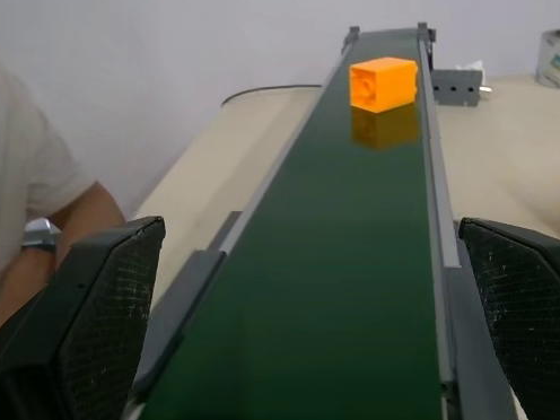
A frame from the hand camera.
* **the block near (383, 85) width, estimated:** 1.9 inches
